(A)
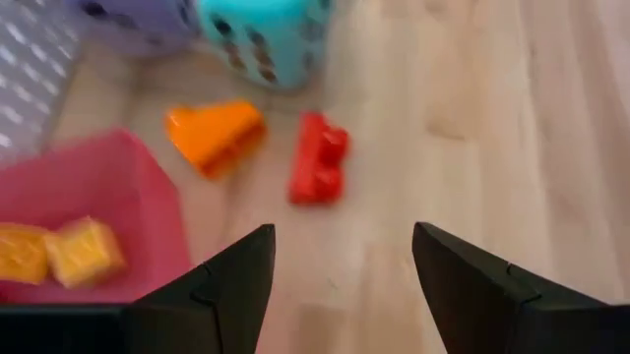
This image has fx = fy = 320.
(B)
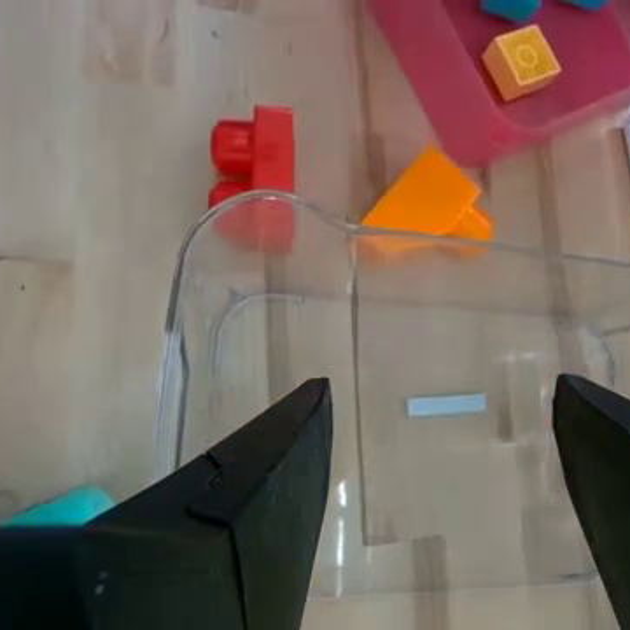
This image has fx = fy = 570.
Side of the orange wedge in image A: left.
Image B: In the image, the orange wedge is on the right.
